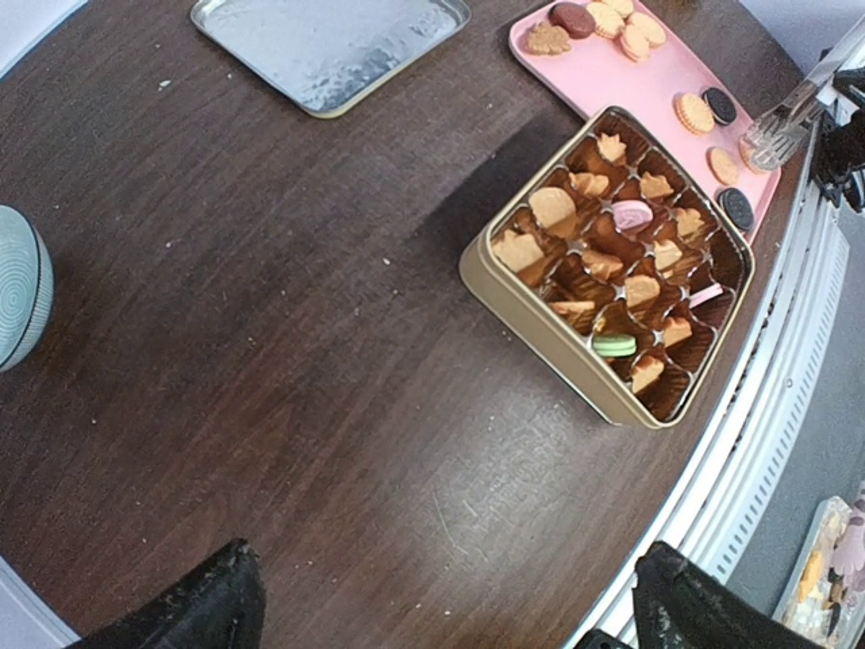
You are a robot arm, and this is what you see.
If I flick the pink cookie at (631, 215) sideways toward whichever left-or-right border of the image is closest, does it go right or left?
right
Would you be wrong to say the pink tray at (592, 75) is in neither the centre nor the right of the picture?
yes
